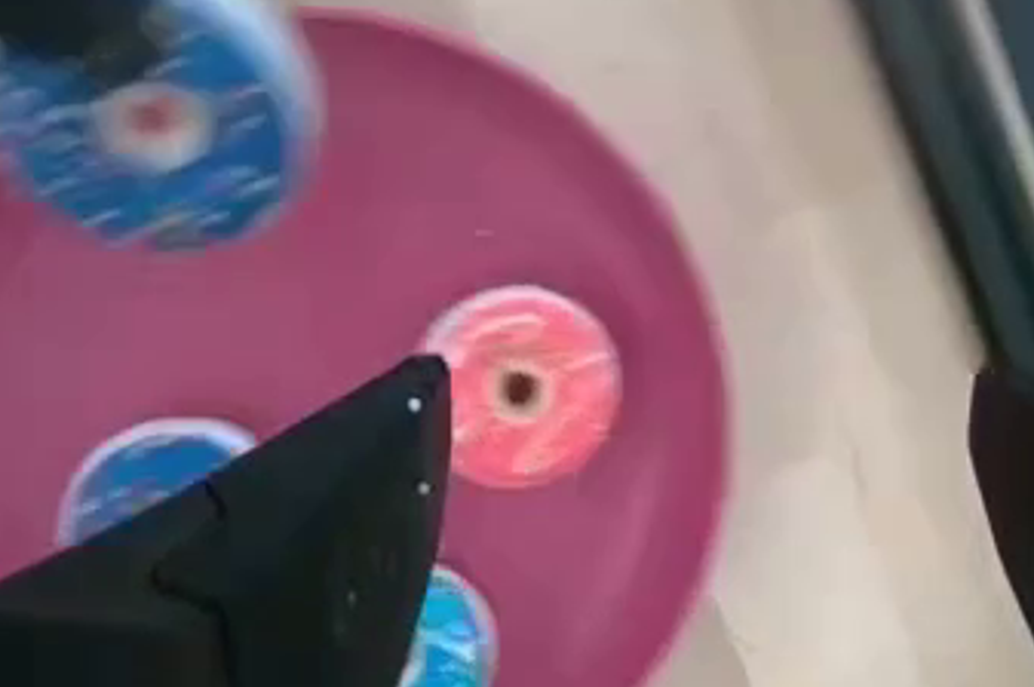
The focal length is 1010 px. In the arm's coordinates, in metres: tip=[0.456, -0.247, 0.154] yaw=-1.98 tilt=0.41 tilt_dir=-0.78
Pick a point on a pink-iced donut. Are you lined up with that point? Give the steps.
Pink-iced donut: at (523, 345)
Where the gripper would land: (583, 351)
Offset right in the picture ≈ -0.014 m
Offset up in the picture ≈ 0.002 m
Picture right, in the arm's axes = (cos(yaw), sin(yaw)) = (cos(-1.98), sin(-1.98)) = (-0.398, -0.917)
Picture up, in the arm's axes = (-sin(yaw), cos(yaw)) = (0.917, -0.398)
Move = offset right × picture right + offset up × picture up = -0.014 × (-0.398, -0.917) + 0.002 × (0.917, -0.398) = (0.007, 0.012) m
New position = tip + move = (0.456, -0.247) + (0.007, 0.012) = (0.463, -0.235) m
Length of the move = √(0.007² + 0.012²) = 0.014 m
Lined up (within 0.02 m)? 0.014 < 0.02, so yes
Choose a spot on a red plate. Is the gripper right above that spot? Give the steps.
Red plate: at (41, 338)
Where the gripper would land: (583, 351)
Offset right in the picture ≈ -0.124 m
Offset up in the picture ≈ 0.003 m
Picture right, in the arm's axes = (cos(yaw), sin(yaw)) = (cos(-1.98), sin(-1.98)) = (-0.398, -0.917)
Picture up, in the arm's axes = (-sin(yaw), cos(yaw)) = (0.917, -0.398)
Move = offset right × picture right + offset up × picture up = -0.124 × (-0.398, -0.917) + 0.003 × (0.917, -0.398) = (0.052, 0.113) m
New position = tip + move = (0.456, -0.247) + (0.052, 0.113) = (0.508, -0.134) m
Length of the move = √(0.052² + 0.113²) = 0.124 m
Lined up (within 0.02 m)? 0.124 ≥ 0.02, so no
